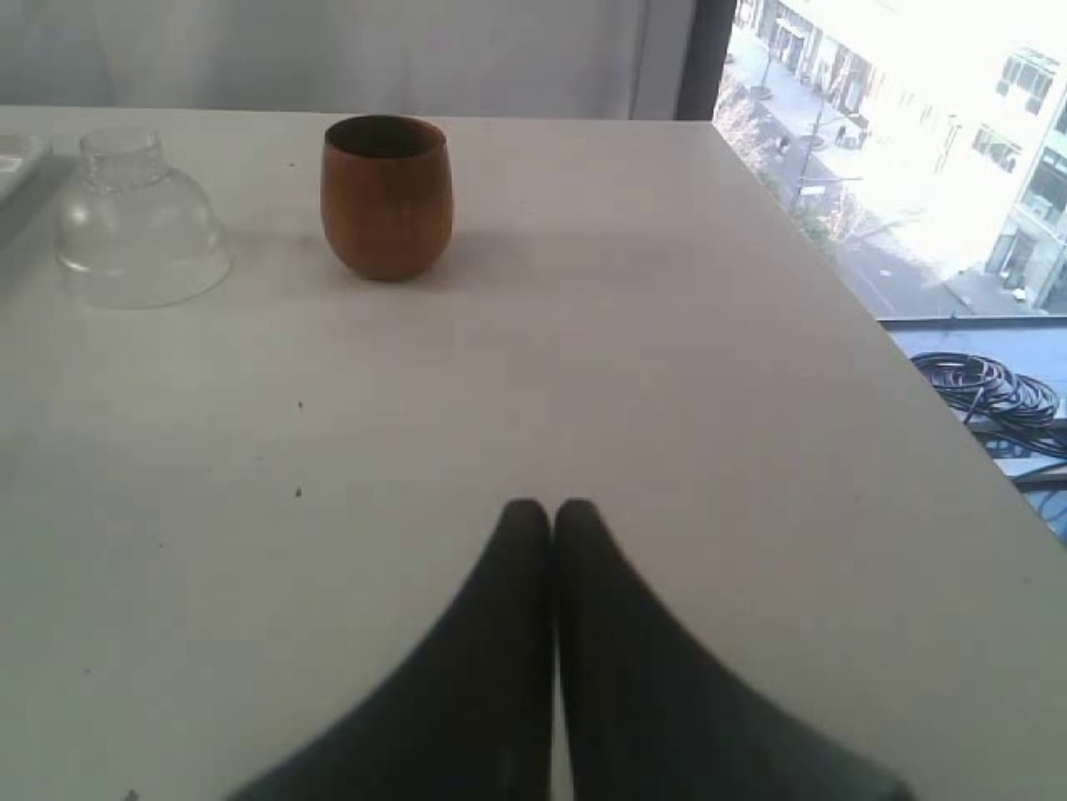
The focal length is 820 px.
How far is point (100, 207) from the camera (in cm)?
43.8
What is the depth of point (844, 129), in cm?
206.6
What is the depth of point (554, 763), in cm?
25.8
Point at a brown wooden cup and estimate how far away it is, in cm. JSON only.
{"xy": [387, 174], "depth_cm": 44.4}
